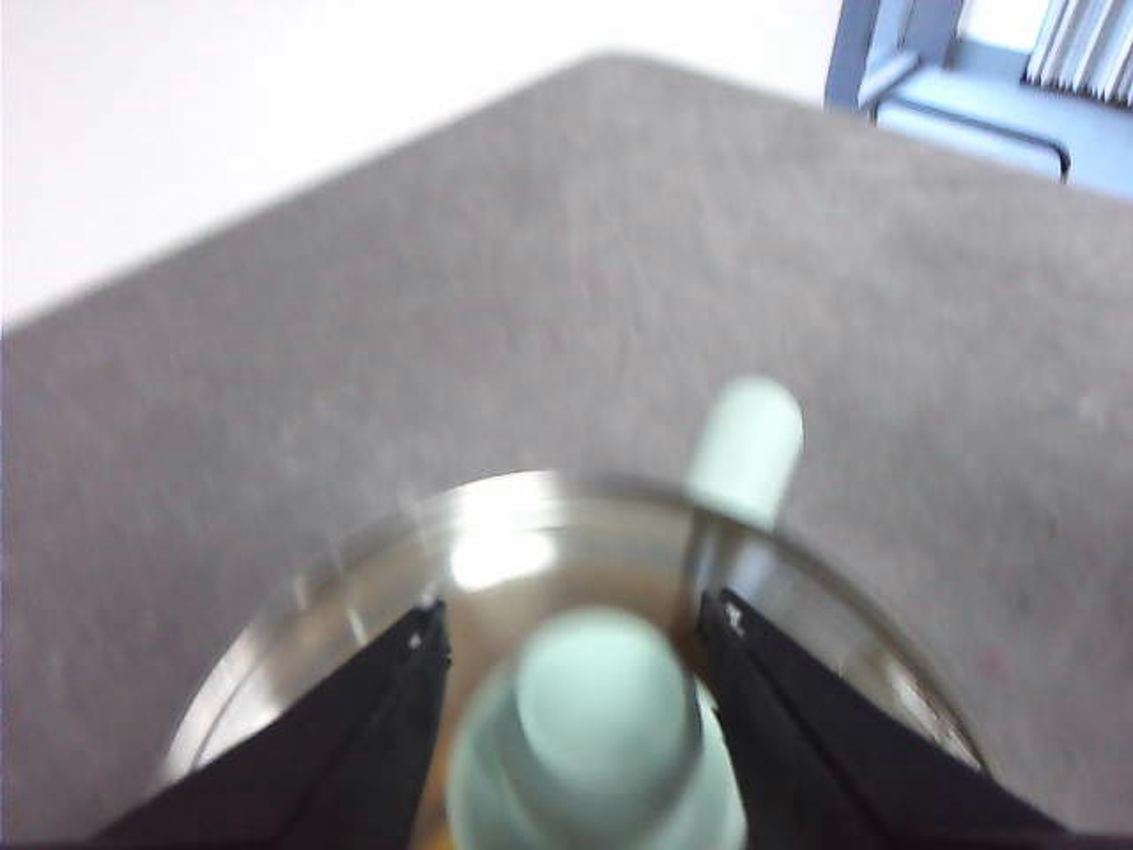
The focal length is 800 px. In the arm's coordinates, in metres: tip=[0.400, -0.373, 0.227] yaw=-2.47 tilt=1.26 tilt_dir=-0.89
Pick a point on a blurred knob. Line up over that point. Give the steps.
Blurred knob: at (593, 726)
Going straight down, the gripper lands at: (586, 638)
Gap right in the picture ≈ 0.001 m
Gap up in the picture ≈ -0.013 m
Picture right, in the arm's axes = (cos(yaw), sin(yaw)) = (cos(-2.47), sin(-2.47)) = (-0.783, -0.622)
Picture up, in the arm's axes = (-sin(yaw), cos(yaw)) = (0.622, -0.783)
Move = gap right * picture right + gap up * picture up = 0.001 * (-0.783, -0.622) + (-0.013) * (0.622, -0.783) = (-0.009, 0.010) m
New position = tip + move = (0.400, -0.373) + (-0.009, 0.010) = (0.391, -0.363) m
Length of the move = sqrt((-0.009)^2 + 0.010^2) = 0.013 m
Lined up to begin with (within 0.02 m)? 0.013 < 0.02, so yes
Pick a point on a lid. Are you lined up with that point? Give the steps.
Lid: at (356, 587)
Going straight down, the gripper lands at: (586, 638)
Gap right in the picture ≈ -0.053 m
Gap up in the picture ≈ 0.044 m
Picture right, in the arm's axes = (cos(yaw), sin(yaw)) = (cos(-2.47), sin(-2.47)) = (-0.783, -0.622)
Picture up, in the arm's axes = (-sin(yaw), cos(yaw)) = (0.622, -0.783)
Move = gap right * picture right + gap up * picture up = -0.053 * (-0.783, -0.622) + 0.044 * (0.622, -0.783) = (0.069, -0.001) m
New position = tip + move = (0.400, -0.373) + (0.069, -0.001) = (0.469, -0.374) m
Length of the move = sqrt(0.069^2 + (-0.001)^2) = 0.069 m
Lined up (within 0.02 m)? 0.069 >= 0.02, so no
